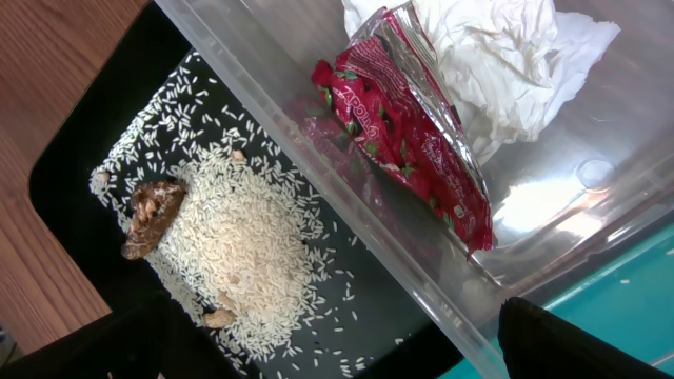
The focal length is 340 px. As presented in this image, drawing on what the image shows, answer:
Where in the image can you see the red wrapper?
(405,132)

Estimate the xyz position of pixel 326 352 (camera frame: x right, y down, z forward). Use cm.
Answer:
(-0.8, 11.3, 23.8)

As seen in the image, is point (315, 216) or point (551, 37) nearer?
point (551, 37)

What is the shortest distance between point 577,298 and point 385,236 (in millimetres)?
139

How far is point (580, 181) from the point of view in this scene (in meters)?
0.187

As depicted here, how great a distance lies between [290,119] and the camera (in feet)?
0.432

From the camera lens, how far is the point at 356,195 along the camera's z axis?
4.99 inches

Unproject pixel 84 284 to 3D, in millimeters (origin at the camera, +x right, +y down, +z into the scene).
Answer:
(-220, 82, 294)

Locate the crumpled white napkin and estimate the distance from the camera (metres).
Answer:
(495, 63), 0.163 metres

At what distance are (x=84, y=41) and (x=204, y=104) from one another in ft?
0.401

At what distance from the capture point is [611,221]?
0.601ft

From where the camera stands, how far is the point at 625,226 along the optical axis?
17.9 centimetres

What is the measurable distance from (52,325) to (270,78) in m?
0.325

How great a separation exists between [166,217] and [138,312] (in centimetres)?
18.3

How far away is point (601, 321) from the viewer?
0.191 m

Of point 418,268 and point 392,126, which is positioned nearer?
point 418,268

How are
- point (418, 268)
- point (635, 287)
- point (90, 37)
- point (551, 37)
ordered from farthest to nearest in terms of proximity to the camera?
point (90, 37) > point (635, 287) > point (551, 37) > point (418, 268)

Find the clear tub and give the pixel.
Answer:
[589,227]

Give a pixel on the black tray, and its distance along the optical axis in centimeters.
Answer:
[76,159], 25.9 centimeters

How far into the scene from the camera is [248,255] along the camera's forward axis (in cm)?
24.2

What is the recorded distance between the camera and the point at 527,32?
0.155 m
